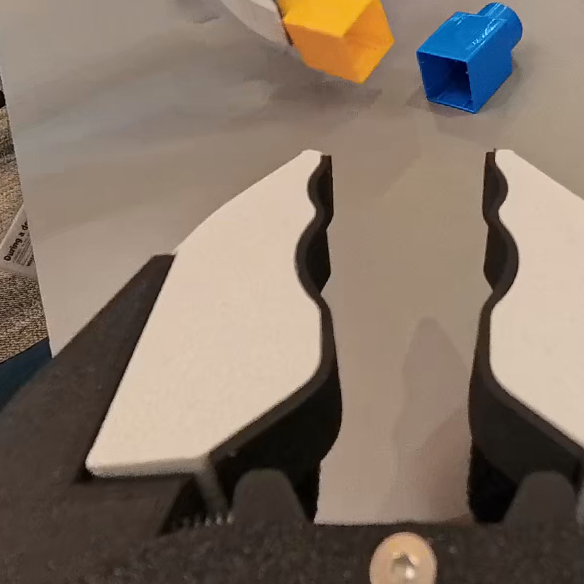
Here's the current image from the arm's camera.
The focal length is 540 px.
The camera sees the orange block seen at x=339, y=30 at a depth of 231 millimetres.
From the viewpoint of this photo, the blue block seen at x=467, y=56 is 226 millimetres away.
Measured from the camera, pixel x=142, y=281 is 95 millimetres away.
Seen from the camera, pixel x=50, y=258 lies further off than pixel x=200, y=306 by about 215 millimetres.
